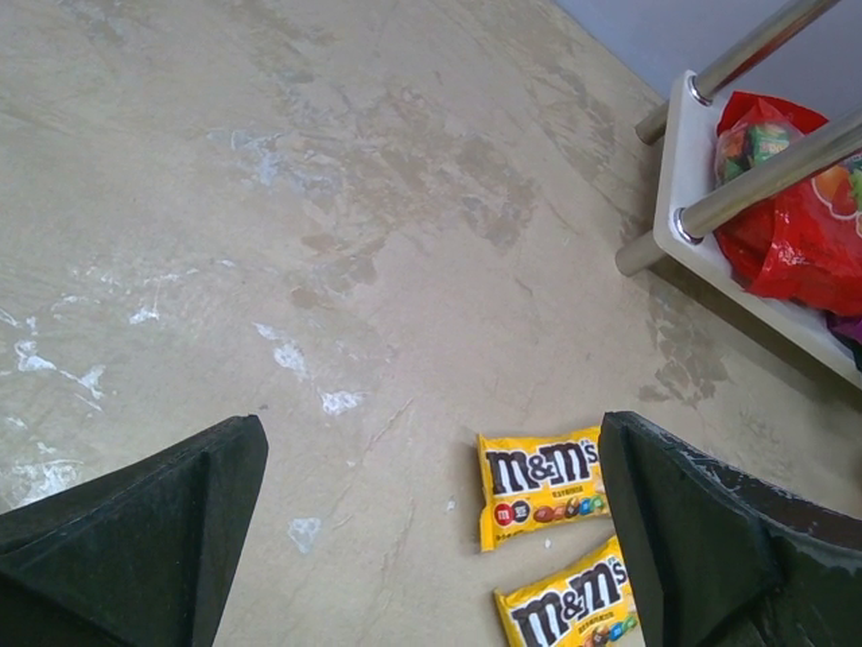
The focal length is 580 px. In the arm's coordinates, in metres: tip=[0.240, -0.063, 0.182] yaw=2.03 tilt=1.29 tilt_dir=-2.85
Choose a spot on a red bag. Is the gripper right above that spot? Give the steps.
Red bag: pixel (810, 243)
Going straight down, the gripper lands at: (274, 501)
Offset right in the image ≈ 0.307 m
Offset up in the image ≈ 0.176 m
Image right, in the arm's axes = (cos(yaw), sin(yaw)) = (cos(2.03), sin(2.03)) = (-0.443, 0.896)
Image up, in the arm's axes = (-sin(yaw), cos(yaw)) = (-0.896, -0.443)
Move = offset right * image right + offset up * image up = 0.307 * (-0.443, 0.896) + 0.176 * (-0.896, -0.443) = (-0.294, 0.197) m
Target = tip + move = (0.240, -0.063) + (-0.294, 0.197) = (-0.054, 0.134) m
Length of the move = sqrt((-0.294)^2 + 0.197^2) = 0.354 m
Lined up (within 0.02 m)? 0.354 >= 0.02, so no
